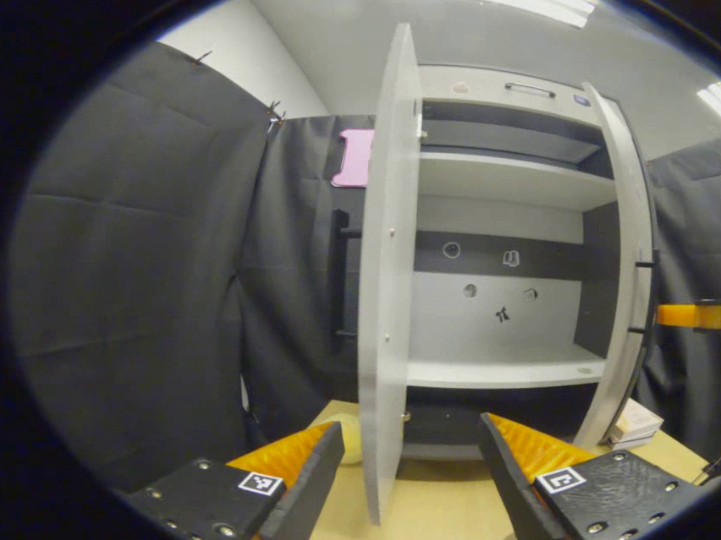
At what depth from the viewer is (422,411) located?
62.2 centimetres

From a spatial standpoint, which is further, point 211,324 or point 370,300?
point 211,324

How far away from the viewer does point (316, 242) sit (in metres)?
1.003

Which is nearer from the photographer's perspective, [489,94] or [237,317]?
[489,94]

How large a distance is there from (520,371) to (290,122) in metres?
1.425

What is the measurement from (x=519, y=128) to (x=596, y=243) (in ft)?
1.342

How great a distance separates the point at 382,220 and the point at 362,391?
0.499 feet

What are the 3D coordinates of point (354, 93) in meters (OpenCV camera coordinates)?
(-0.156, -2.038, 2.207)

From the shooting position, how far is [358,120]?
1079 millimetres

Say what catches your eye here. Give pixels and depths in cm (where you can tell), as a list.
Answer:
- table [443, 519]
- white cabinet [498, 181]: 52.5 cm

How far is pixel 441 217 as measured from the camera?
724mm

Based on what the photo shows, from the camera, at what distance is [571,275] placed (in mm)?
603

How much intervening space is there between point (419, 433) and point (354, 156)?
1.118 metres

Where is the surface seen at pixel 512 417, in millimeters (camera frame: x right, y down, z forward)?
(386, 445, 532)

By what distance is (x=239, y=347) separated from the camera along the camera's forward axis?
37.50 inches

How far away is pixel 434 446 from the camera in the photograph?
456 millimetres

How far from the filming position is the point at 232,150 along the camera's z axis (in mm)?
927

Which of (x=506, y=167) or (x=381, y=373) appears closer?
(x=381, y=373)
